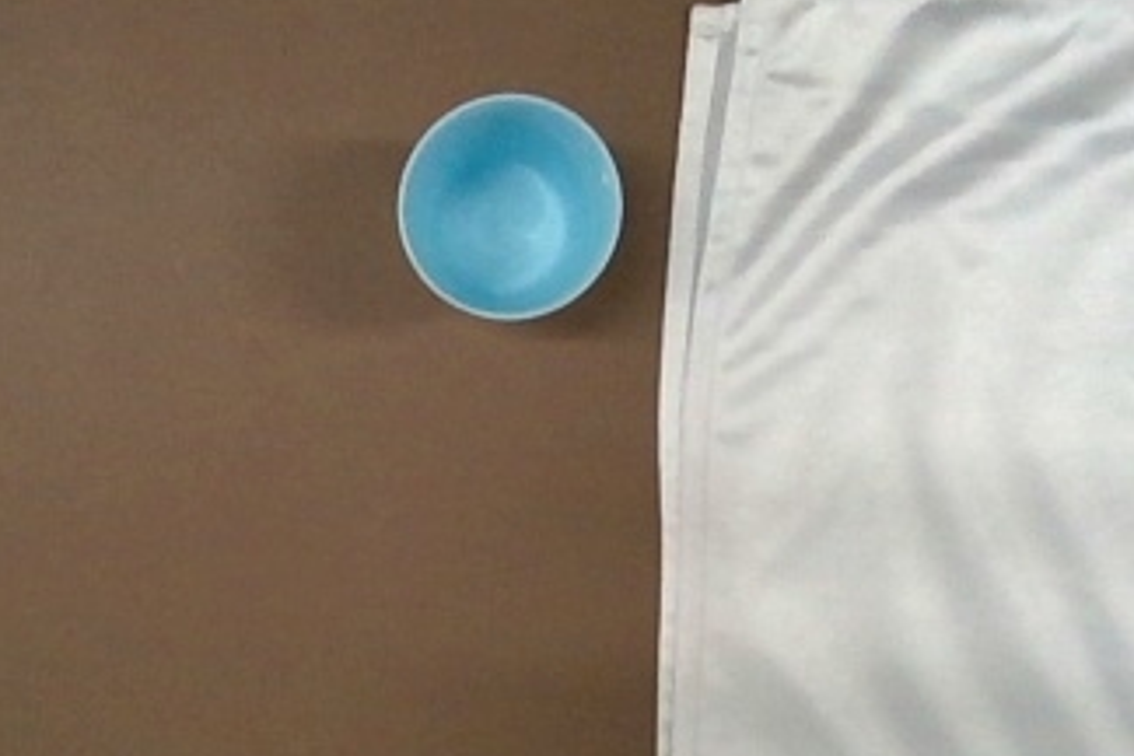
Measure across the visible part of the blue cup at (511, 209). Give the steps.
Real span ~ 8.3 cm
Opposite edges: (511, 96), (511, 320)
Span in pixels = 320 - 96 = 224 px
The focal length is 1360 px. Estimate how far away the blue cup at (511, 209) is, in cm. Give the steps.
Distance = focal length * real span / span in pixels = 1360 * 8.3 / 224 = 50.4 cm
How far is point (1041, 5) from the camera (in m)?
0.529
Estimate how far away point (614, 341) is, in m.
0.555
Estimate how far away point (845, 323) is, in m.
0.550
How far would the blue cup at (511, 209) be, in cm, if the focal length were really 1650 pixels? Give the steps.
Distance = focal length * real span / span in pixels = 1650 * 8.3 / 224 = 61.1 cm
